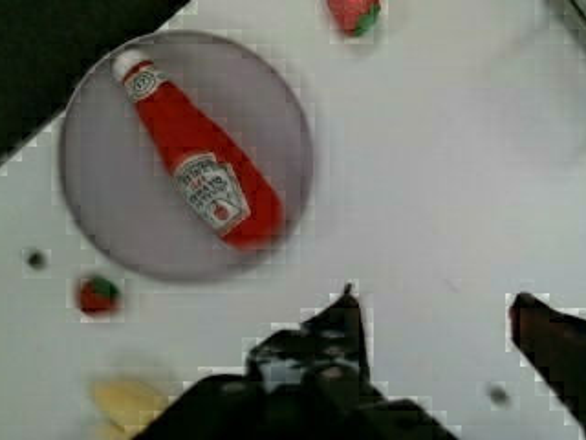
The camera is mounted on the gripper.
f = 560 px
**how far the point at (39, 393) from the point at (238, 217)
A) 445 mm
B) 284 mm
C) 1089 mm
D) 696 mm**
B

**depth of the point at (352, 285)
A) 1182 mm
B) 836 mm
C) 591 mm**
C

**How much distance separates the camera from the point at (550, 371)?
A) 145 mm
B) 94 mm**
A

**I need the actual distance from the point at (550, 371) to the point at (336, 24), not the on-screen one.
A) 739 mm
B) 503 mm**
B

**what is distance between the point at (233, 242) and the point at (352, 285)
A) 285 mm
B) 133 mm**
B

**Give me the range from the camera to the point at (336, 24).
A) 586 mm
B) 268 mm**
A

